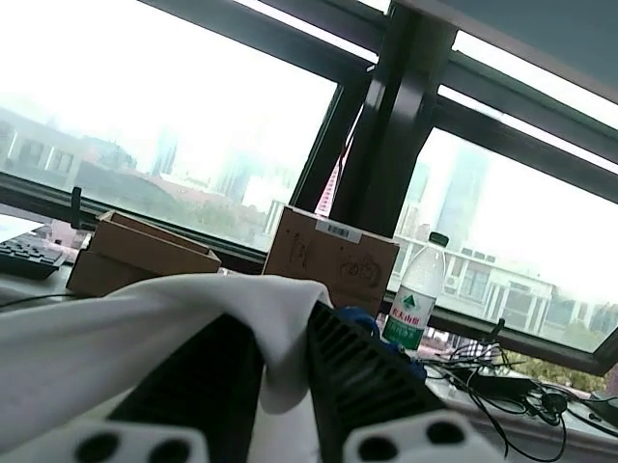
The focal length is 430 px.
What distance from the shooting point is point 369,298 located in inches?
27.29

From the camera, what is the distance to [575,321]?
1258 mm

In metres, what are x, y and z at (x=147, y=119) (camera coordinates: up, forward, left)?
(0.241, 0.935, 0.369)

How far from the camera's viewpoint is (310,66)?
2.862 feet

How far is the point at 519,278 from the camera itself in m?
1.188

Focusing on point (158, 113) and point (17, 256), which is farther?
point (158, 113)

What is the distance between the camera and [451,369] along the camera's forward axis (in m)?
0.750

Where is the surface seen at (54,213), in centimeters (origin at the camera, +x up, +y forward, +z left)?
(3.5, 83.5, 50.6)

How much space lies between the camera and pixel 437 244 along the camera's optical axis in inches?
29.80

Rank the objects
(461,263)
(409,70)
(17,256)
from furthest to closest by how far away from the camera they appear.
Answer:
(461,263) → (409,70) → (17,256)

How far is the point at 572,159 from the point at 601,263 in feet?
1.218

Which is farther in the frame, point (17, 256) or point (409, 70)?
point (409, 70)

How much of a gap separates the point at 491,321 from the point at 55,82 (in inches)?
46.50

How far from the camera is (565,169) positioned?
3.433 ft

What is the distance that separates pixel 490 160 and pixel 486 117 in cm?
14.5

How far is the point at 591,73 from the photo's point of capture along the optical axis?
1.739 feet

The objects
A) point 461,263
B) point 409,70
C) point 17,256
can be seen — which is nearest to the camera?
point 17,256

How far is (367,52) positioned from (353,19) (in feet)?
0.209

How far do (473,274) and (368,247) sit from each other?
0.587 metres

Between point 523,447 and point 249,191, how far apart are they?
72.6cm

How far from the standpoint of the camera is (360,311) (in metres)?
0.667

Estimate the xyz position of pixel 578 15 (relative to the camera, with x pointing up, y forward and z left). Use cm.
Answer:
(25.2, 50.6, -30.2)

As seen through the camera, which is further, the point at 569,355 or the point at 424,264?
the point at 569,355
